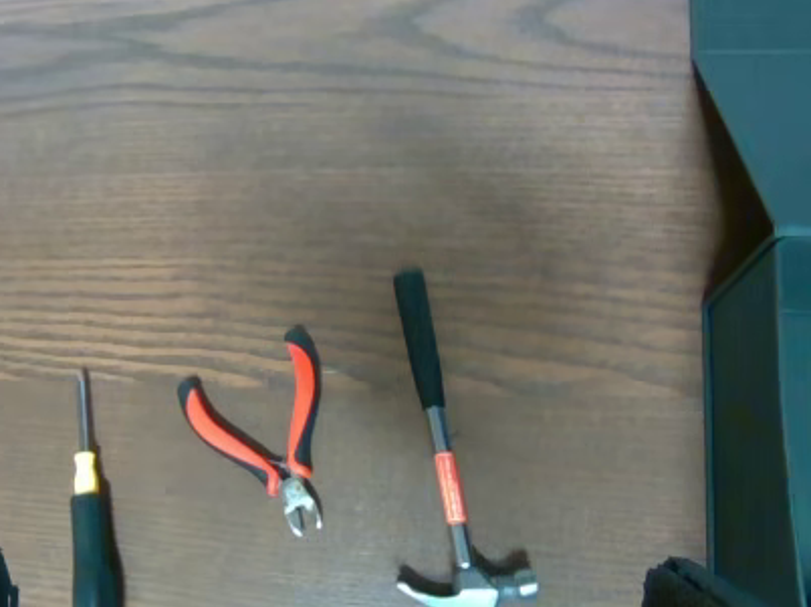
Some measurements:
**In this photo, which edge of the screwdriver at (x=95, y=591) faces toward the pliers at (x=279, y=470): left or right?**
Right.

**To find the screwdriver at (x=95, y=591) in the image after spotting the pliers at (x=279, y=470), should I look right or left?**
Left.

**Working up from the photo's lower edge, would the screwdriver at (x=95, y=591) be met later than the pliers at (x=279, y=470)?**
No.

